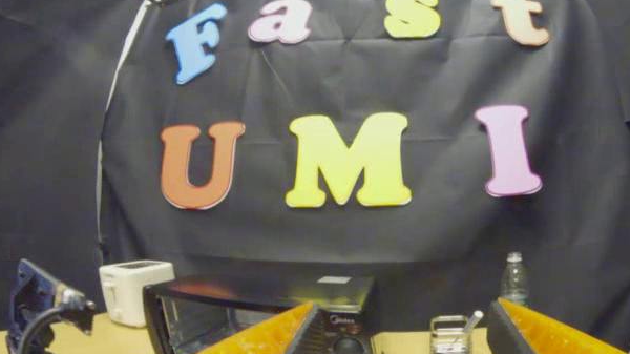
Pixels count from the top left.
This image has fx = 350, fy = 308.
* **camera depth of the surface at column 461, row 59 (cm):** 94.5
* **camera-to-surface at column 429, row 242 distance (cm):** 85.6
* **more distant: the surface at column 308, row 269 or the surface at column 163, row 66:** surface at column 163, row 66
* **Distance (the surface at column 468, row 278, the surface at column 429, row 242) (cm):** 16.4
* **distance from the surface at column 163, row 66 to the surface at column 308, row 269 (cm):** 93.5
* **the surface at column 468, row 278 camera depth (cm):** 81.7
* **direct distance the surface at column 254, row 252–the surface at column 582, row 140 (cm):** 103.8
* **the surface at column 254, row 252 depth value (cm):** 93.5
